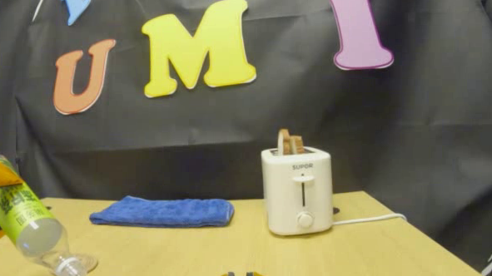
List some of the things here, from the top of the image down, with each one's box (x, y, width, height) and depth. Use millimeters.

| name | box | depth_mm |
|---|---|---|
| orange letter | [52, 39, 64, 76] | 830 |
| white toaster | [261, 146, 72, 89] | 452 |
| blue towel | [90, 196, 144, 31] | 616 |

